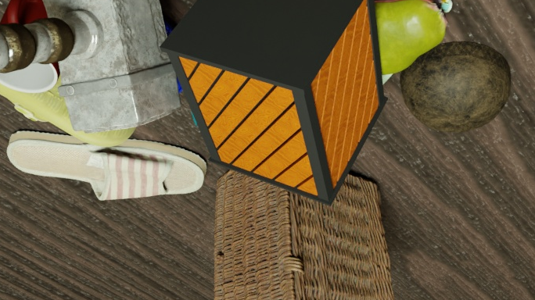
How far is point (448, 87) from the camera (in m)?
0.759
